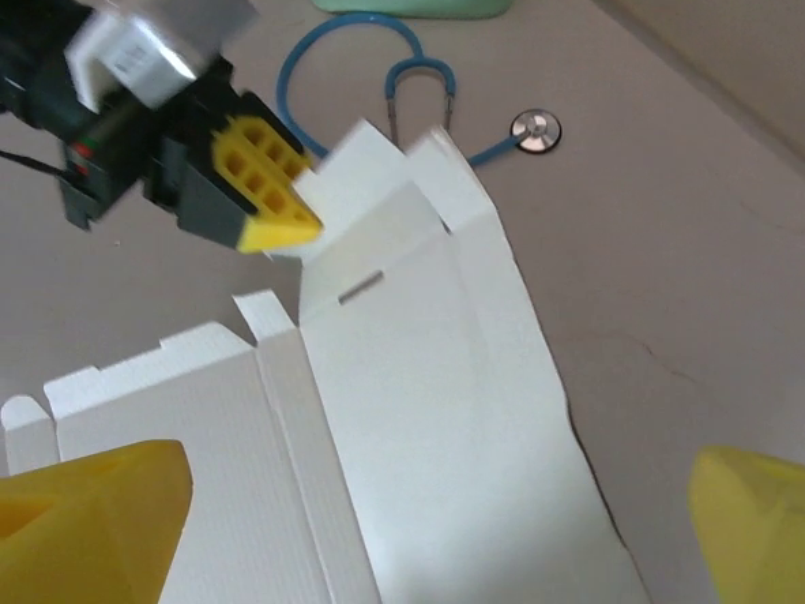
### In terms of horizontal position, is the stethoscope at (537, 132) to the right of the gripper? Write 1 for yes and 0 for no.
1

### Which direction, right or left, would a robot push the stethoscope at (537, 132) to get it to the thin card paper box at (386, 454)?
Left.

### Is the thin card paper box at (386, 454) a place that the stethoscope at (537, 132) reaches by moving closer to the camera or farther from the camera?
Closer.

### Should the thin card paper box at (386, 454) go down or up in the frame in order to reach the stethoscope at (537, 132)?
Up.

